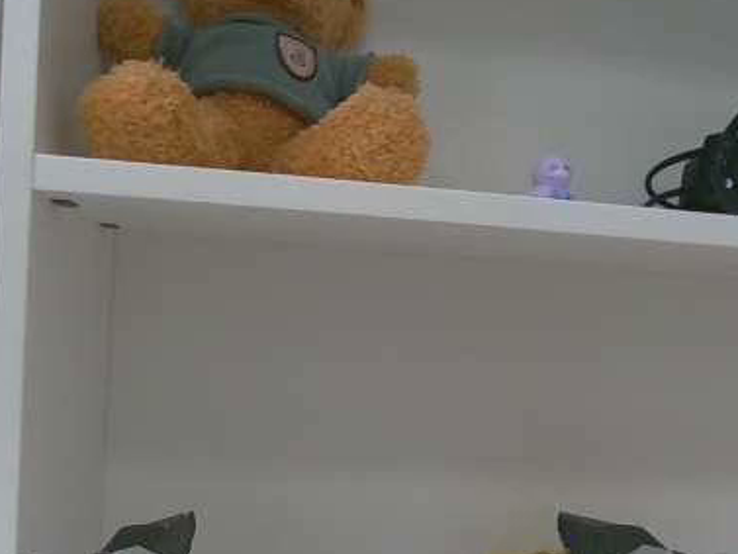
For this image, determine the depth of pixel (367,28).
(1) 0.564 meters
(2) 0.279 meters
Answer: 1
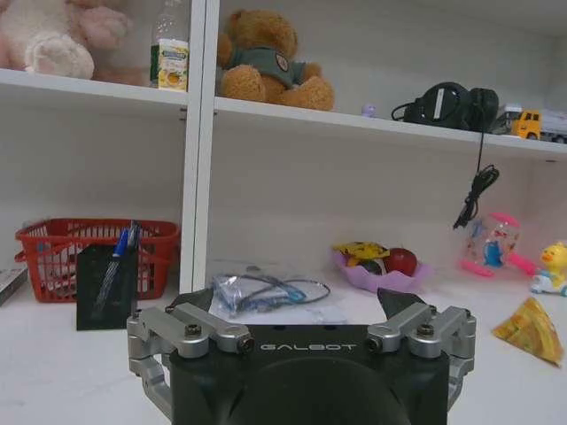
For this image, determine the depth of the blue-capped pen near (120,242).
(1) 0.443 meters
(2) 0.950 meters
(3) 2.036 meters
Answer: 1
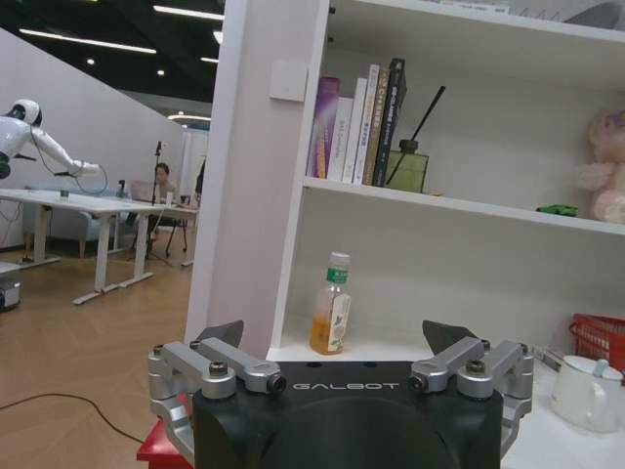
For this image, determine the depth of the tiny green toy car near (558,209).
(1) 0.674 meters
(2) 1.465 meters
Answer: 1
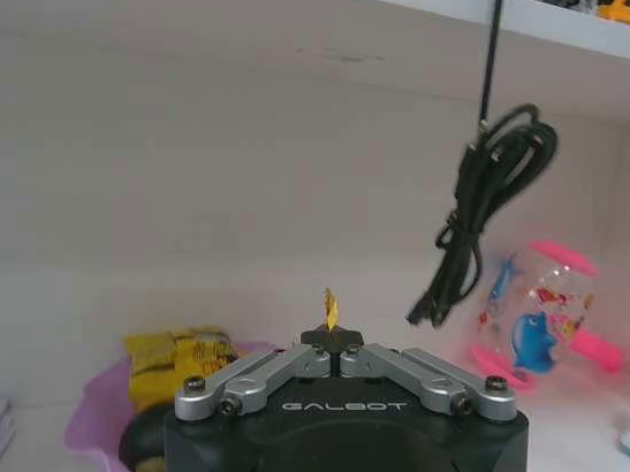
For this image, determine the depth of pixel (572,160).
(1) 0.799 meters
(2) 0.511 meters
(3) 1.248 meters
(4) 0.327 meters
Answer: 2
